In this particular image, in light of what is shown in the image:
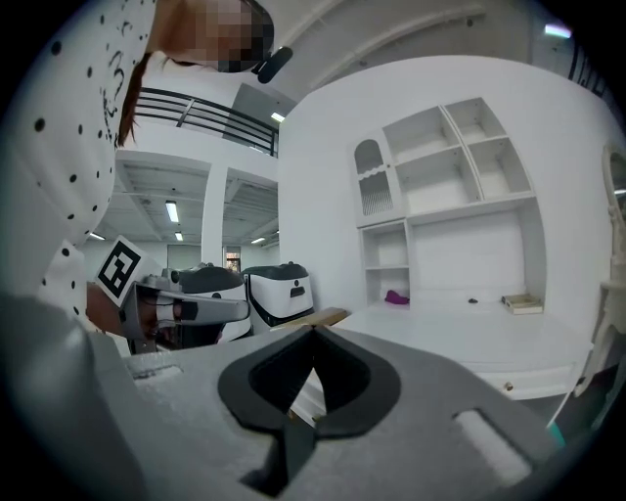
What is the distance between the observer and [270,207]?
337.8cm

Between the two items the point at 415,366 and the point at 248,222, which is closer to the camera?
the point at 415,366

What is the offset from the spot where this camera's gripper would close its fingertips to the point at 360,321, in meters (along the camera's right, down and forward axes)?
(0.226, 0.285, 0.551)

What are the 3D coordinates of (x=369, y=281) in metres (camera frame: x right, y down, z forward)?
(0.337, 0.187, 0.879)

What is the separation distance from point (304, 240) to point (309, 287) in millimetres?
537

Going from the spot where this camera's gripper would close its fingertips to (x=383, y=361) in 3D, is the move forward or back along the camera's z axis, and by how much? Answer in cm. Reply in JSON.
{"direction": "back", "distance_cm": 5.0}

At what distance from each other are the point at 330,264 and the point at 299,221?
2.151ft

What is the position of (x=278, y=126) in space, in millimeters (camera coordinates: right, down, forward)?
(-726, -2479, 2398)

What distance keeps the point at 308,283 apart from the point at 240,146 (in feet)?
6.829

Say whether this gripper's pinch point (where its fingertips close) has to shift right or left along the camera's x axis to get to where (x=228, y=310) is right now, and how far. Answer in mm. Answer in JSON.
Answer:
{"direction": "left", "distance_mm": 93}

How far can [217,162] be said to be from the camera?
1.496 meters

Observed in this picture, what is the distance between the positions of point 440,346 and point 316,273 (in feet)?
3.929

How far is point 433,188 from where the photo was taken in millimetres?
747

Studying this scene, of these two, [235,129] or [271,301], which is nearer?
[271,301]

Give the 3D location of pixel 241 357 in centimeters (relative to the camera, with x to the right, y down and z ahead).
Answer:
(-3.4, 4.9, 5.5)

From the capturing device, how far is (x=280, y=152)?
2.127 meters

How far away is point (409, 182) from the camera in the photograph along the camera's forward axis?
852mm

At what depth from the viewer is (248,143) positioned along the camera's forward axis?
81.02 inches

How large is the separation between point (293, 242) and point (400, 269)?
1.204 metres

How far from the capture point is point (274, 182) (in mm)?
2087

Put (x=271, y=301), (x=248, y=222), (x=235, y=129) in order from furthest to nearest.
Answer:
(x=248, y=222) → (x=235, y=129) → (x=271, y=301)

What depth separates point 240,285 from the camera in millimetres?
837

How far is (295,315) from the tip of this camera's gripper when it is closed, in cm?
112.7

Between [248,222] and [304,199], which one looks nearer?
[304,199]

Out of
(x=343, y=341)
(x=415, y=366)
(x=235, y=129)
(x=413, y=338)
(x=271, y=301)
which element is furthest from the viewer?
(x=235, y=129)

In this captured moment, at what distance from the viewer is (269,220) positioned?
13.867 feet

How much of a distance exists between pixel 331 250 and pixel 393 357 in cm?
127.9
